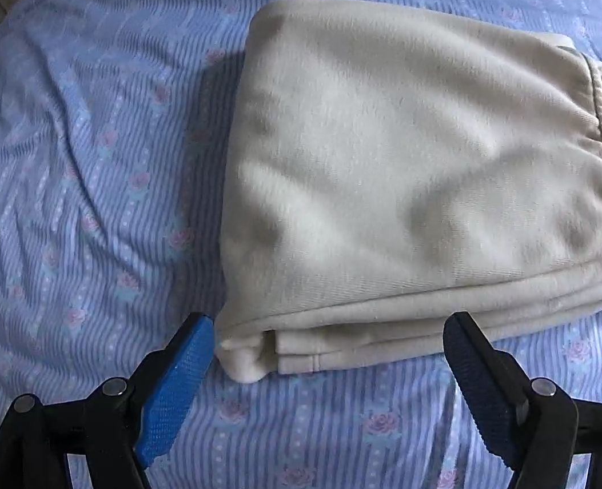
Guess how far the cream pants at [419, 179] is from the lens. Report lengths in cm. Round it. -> The cream pants at [419, 179] sits 20 cm from the camera.
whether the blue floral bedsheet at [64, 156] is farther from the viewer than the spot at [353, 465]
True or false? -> true
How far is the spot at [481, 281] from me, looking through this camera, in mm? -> The camera is separated from the spot at [481, 281] by 177 mm.
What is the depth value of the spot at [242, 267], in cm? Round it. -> The distance from the camera to the spot at [242, 267] is 19 cm.
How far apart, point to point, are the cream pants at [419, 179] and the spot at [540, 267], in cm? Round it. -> The segment joining the cream pants at [419, 179] and the spot at [540, 267] has a length of 9 cm.
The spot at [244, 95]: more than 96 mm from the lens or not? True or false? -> true
